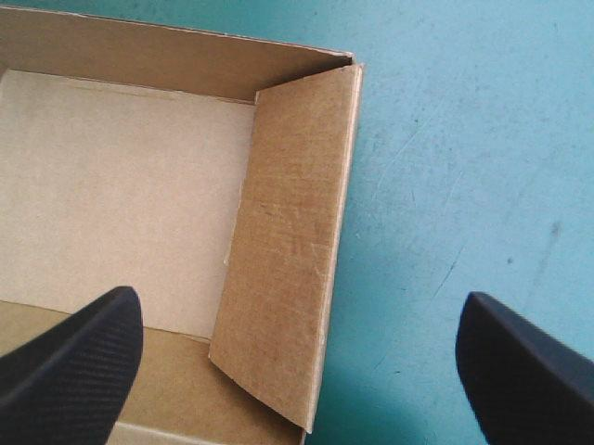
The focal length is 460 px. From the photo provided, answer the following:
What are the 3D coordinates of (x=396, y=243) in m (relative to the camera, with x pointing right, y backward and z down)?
(0.071, -0.324, 0.030)

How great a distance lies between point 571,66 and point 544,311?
17.0cm

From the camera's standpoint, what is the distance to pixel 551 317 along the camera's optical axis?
1.009ft

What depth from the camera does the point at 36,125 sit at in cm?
35.6

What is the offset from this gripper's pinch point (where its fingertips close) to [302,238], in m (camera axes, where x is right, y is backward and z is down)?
(0.002, -0.119, -0.012)

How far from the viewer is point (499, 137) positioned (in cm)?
32.3

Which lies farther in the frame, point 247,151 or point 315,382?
point 247,151

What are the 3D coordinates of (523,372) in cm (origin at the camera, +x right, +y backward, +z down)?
(4.5, -9.2, 3.4)

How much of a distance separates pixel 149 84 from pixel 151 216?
0.099 meters

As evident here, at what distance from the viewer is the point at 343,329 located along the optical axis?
32.2cm

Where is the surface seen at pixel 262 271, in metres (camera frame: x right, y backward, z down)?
(-0.020, -0.268, 0.041)

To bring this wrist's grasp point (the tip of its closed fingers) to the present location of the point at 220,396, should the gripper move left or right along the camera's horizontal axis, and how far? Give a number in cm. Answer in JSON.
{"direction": "left", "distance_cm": 4.4}

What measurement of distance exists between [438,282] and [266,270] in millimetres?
128

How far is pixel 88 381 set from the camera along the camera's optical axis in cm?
9.5

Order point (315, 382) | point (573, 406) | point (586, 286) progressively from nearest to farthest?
point (573, 406), point (315, 382), point (586, 286)

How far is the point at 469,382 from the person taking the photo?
11.5cm

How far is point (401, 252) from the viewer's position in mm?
323

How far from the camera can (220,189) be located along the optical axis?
13.34 inches

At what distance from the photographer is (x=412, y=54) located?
33.5 cm

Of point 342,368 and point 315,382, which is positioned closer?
point 315,382

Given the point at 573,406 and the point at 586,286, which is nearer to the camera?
the point at 573,406

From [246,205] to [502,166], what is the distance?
0.179m

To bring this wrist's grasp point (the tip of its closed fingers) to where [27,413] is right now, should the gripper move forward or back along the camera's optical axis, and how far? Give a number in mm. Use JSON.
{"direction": "back", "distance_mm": 50}

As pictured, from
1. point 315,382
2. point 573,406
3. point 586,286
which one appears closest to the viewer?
point 573,406

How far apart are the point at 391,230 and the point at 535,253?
0.097 metres

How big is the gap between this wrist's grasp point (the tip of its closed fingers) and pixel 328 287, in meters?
0.099

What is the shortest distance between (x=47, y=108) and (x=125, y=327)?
0.306 m
